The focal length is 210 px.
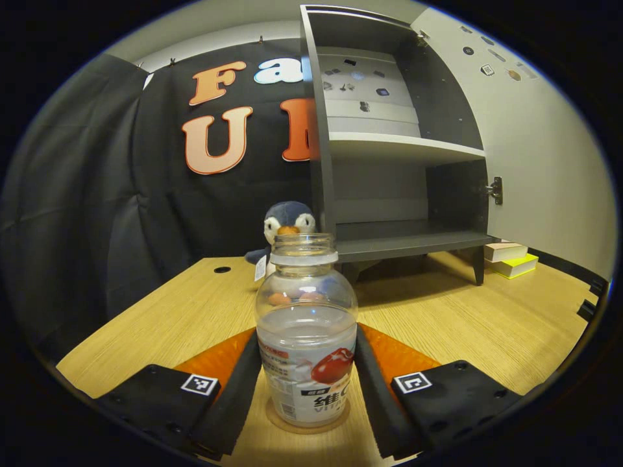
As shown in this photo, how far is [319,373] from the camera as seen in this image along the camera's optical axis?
92mm

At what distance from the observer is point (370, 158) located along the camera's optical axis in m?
0.46

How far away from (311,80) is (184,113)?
778 mm

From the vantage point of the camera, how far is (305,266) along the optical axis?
0.11 metres

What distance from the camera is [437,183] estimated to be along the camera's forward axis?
0.52 meters

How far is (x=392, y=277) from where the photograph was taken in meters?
0.50

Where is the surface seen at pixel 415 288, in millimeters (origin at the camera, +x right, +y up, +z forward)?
(239, -142, 424)

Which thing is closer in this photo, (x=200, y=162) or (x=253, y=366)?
(x=253, y=366)

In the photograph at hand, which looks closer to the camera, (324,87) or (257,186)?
(324,87)

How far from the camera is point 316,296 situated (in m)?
0.10

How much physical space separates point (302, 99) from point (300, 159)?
1.001 ft

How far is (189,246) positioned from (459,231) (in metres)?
1.02

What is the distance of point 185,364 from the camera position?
74mm

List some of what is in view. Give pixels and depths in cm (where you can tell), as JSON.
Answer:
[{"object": "wooden table", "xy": [183, 324], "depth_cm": 32.4}, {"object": "grey cabinet", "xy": [403, 240], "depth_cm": 38.6}, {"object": "round brown coaster", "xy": [279, 419]}, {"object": "plush penguin", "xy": [283, 224], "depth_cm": 38.7}]

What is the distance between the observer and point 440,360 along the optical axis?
0.19 metres

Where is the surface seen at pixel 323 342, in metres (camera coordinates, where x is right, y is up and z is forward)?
(0.006, -0.063, 0.093)

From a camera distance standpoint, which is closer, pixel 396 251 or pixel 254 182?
pixel 396 251

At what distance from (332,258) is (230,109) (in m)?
0.92
